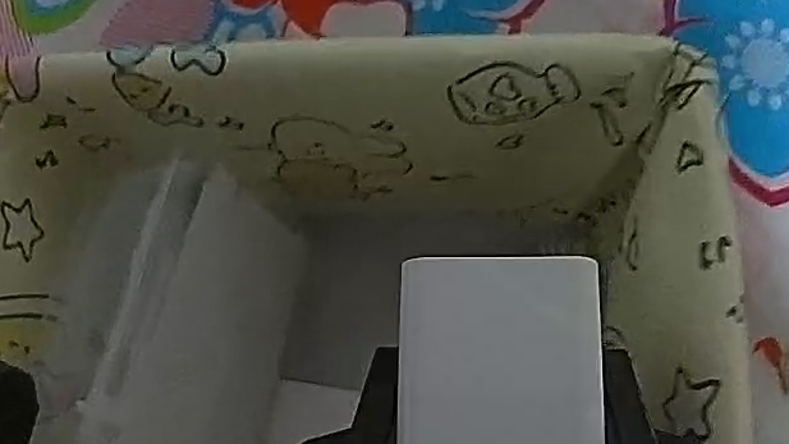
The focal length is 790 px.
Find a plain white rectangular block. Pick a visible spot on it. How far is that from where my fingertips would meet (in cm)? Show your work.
Where the fingertips would meet: pixel (504, 393), depth ≈ 12.9 cm
Plain white rectangular block: pixel (500, 342), depth ≈ 9.6 cm
Ahead = object depth − fingertip depth = 9.6 − 12.9 = -3.3 cm
Right of the fingertips ≈ -0.1 cm
Down from the fingertips ≈ -1.6 cm
Total distance = √(ahead² + right² + down²) = √((-3.3)² + (-0.1)² + (-1.6)²) = 3.7 cm
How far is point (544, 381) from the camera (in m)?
0.09
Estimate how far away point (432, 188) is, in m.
0.18
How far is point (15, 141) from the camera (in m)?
0.15
